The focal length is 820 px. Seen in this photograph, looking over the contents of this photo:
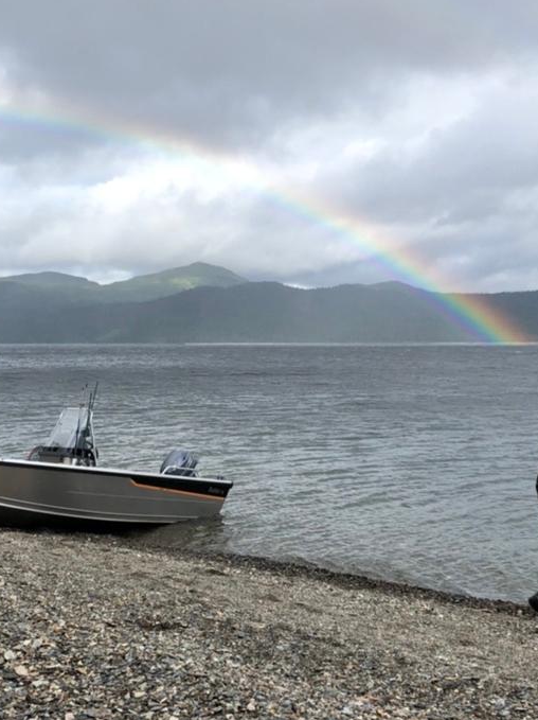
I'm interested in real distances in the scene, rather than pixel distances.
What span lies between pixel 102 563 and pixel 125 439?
24.2 metres

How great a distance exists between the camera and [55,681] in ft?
23.4

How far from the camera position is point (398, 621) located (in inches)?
476

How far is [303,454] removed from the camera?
3369 cm

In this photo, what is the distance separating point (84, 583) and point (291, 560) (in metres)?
6.48

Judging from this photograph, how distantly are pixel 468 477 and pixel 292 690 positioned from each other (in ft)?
73.7

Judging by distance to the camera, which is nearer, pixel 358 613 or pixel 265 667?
pixel 265 667

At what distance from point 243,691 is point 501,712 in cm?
232

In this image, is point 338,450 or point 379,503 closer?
point 379,503

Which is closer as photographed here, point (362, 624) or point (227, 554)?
point (362, 624)

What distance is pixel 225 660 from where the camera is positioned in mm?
8227

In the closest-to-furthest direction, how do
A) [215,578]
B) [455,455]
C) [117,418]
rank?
[215,578] → [455,455] → [117,418]

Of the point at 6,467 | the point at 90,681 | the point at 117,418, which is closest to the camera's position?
the point at 90,681

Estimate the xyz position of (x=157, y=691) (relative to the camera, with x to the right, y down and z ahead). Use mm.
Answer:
(-963, 2872, 6997)

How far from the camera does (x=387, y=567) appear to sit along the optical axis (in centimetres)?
1712

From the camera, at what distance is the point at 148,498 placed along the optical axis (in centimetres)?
1934

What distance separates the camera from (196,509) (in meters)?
20.0

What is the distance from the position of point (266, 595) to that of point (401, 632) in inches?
116

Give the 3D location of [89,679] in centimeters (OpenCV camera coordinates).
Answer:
(-160, 285, 722)

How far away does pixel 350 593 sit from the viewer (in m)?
14.4

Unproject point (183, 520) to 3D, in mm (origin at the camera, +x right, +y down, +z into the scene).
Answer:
(-2077, 3942, 19908)

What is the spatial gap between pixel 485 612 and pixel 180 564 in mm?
5910

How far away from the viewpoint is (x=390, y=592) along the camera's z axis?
1490 cm
